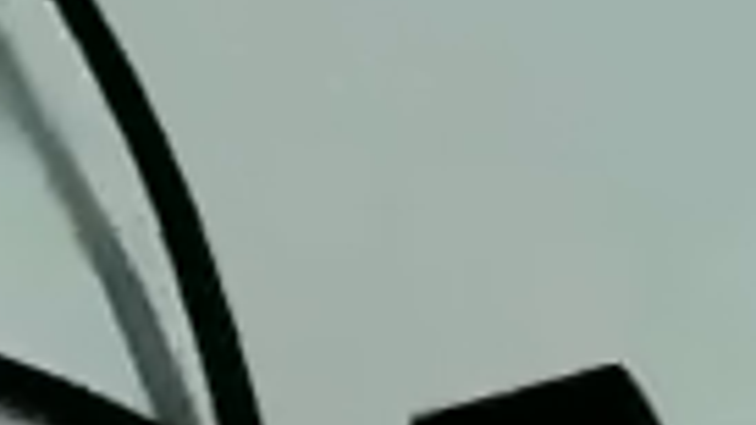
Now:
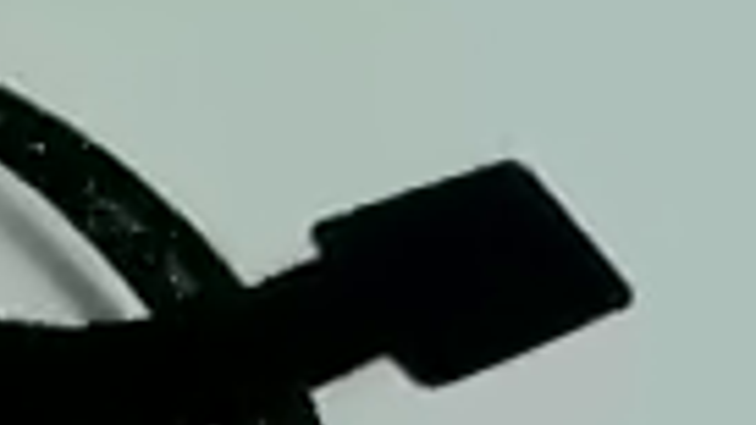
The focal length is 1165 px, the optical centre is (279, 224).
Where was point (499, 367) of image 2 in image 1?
out of view
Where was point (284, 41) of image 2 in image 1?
[395, 189]
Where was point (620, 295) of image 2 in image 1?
out of view
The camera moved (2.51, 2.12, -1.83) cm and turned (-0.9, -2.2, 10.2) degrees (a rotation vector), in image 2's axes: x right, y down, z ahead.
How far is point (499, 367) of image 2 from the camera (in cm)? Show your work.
In image 1: out of view, so can't triangulate
Depth by eye ≈ 17.4 cm
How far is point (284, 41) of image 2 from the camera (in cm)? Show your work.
In image 1: (395, 189)
Lens distortion: small
Corrected for the turn = (395, 189) rotated by (0.9, 2.2, -10.2) degrees = (431, 146)
Parallax in x = 431 - 284 = 147 px
Pixels from centre = 431 - 279 = 152 px
Depth = (focal length × move right - pixels from centre × move ahead) / parallax = (1165 × 2.51 - 152 × (-1.83)) / 147 = (2924.15 - (-278.16)) / 147 = 3202.31 / 147 = 21.8 cm
